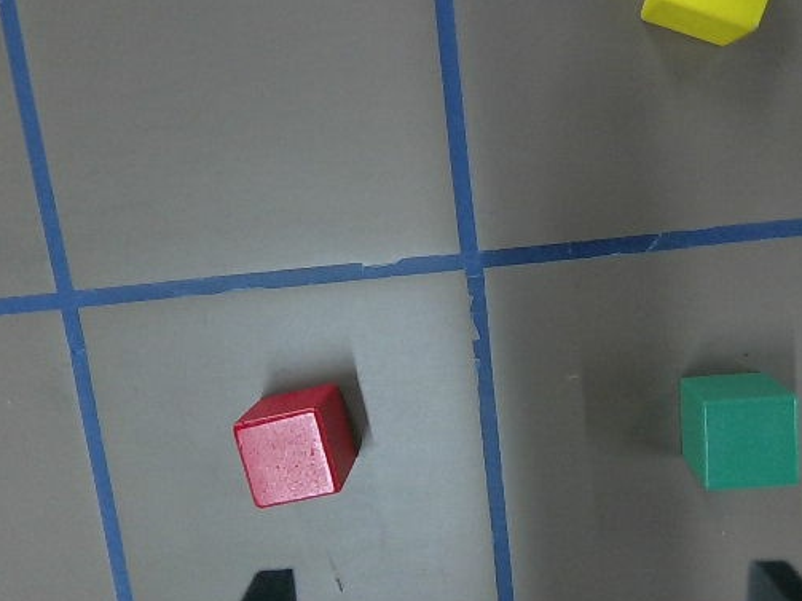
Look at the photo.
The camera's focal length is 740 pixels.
The gap from the gripper tips to the green block at column 739, row 418 is around 10.2 inches.
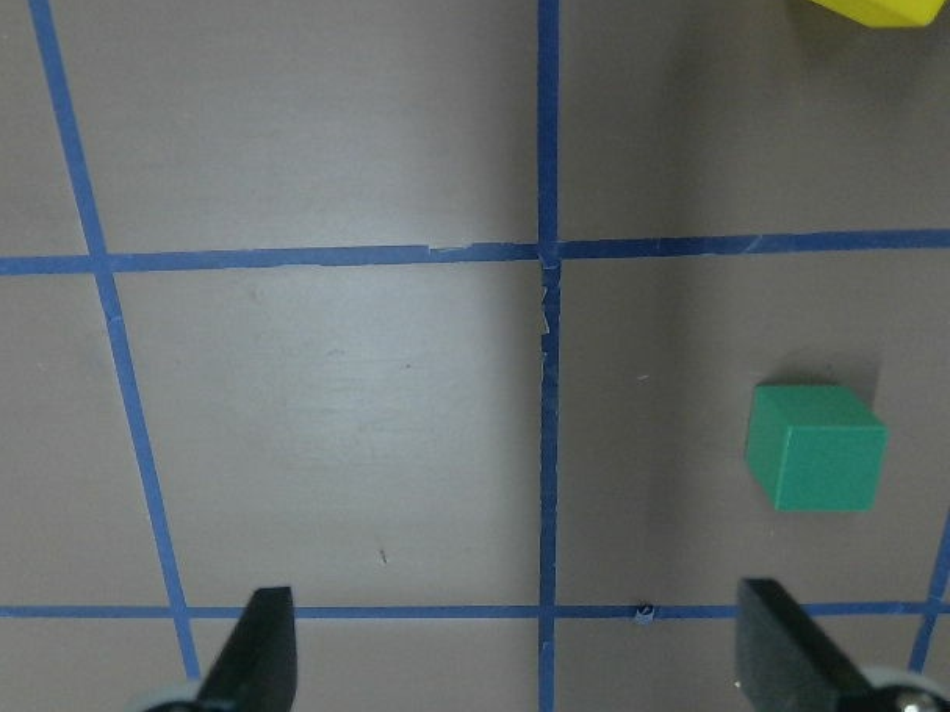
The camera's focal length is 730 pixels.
The gap from the gripper tips to the green block at column 816, row 438 is around 10.1 inches.
